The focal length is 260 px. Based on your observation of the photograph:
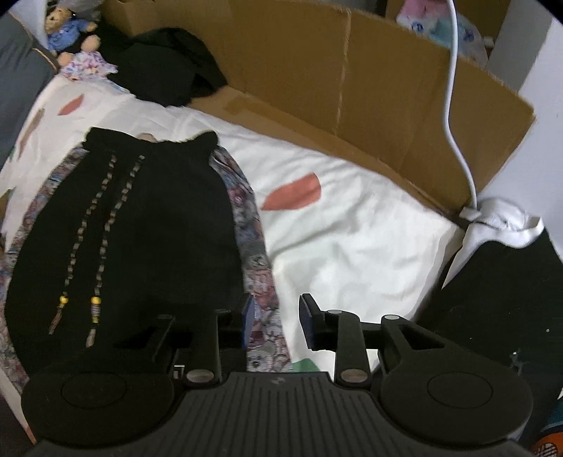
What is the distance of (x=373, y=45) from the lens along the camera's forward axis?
0.222 m

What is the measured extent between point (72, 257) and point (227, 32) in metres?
0.442

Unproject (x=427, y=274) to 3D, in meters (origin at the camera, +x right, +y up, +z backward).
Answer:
(0.176, -0.041, -0.276)

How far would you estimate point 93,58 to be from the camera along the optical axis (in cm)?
48.5

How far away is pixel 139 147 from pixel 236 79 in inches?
9.27

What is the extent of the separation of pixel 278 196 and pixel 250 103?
0.239 m

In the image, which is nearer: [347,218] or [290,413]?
[290,413]

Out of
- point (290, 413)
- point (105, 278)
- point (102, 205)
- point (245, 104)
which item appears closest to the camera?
point (290, 413)

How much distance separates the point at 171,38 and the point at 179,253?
1.481ft

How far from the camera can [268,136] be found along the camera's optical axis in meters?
0.404

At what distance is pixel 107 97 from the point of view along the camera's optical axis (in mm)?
433

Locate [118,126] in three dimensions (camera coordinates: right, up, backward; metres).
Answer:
(-0.325, 0.227, -0.417)

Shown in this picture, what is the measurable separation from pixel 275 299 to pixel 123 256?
0.635ft

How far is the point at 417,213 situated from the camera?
0.300 meters

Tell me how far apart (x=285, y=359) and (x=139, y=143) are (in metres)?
0.382

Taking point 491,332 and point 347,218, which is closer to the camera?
point 491,332

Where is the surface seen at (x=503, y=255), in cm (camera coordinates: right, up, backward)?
(25.4, -1.8, -21.5)

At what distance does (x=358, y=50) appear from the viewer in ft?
0.790

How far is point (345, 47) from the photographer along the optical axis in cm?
24.9

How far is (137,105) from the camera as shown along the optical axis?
438 millimetres

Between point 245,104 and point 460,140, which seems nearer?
point 460,140

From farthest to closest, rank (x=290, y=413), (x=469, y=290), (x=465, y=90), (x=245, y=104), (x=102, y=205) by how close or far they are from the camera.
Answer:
(x=245, y=104) > (x=102, y=205) > (x=469, y=290) > (x=465, y=90) > (x=290, y=413)

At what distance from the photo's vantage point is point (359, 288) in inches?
10.95
